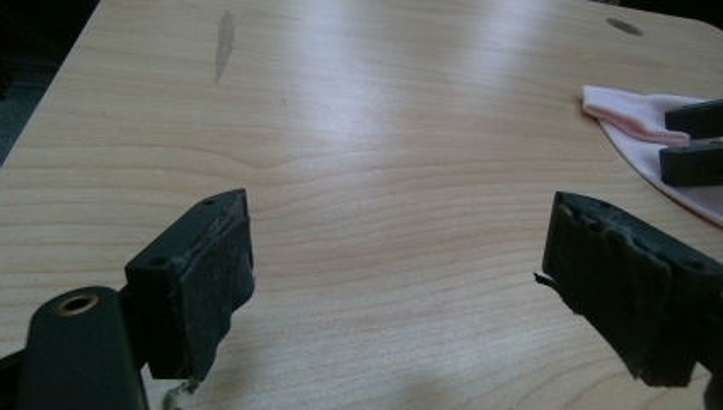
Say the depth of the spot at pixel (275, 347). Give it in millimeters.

Roughly 112 mm from the viewpoint.

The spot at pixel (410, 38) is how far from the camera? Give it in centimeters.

29.1 cm from the camera.

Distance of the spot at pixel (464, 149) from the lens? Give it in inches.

Approximately 8.1 in.

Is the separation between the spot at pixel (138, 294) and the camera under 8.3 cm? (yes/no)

yes

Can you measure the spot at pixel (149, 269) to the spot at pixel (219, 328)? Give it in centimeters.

I get 2.4 cm.

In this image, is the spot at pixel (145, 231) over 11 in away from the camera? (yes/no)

no

